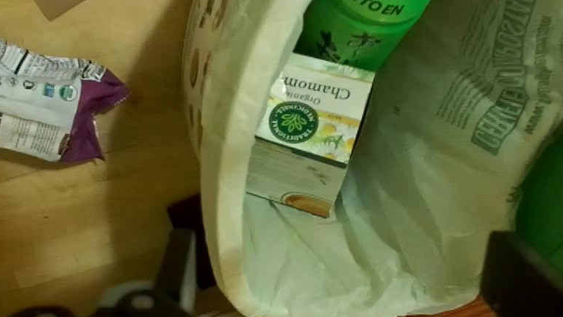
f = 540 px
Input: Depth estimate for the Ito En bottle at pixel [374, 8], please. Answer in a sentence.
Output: I'd say 0.302 metres.
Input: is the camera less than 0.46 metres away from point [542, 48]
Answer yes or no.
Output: yes
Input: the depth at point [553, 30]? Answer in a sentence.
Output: Its depth is about 0.298 metres.
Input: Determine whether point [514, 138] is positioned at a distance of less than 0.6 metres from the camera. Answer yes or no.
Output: yes
